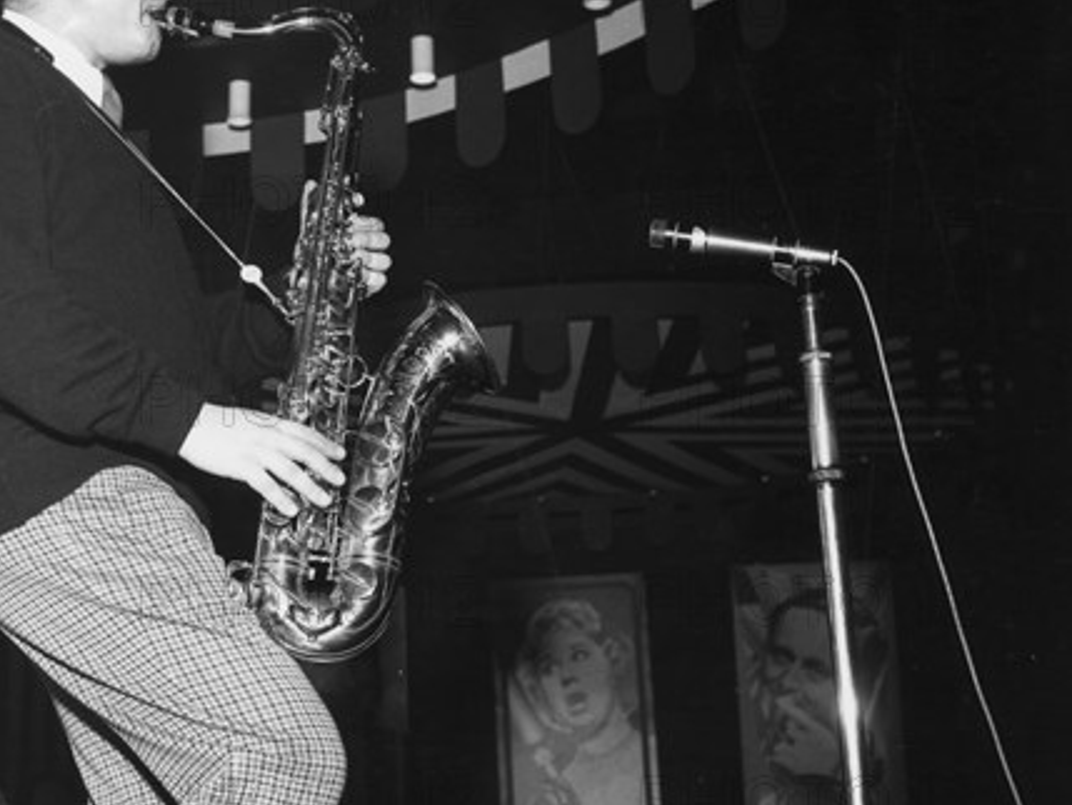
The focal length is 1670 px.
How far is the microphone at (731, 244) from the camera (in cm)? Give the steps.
Edge pixels: (648, 233), (840, 259)
Real size parallel to the image plane: about 32.6 cm
Size in the image = sqrt((840 - 648)^2 + (259 - 233)^2) = 194 px
Depth = focal length * real size / size in the image = 1670 * 32.6 / 194 = 280.6 cm
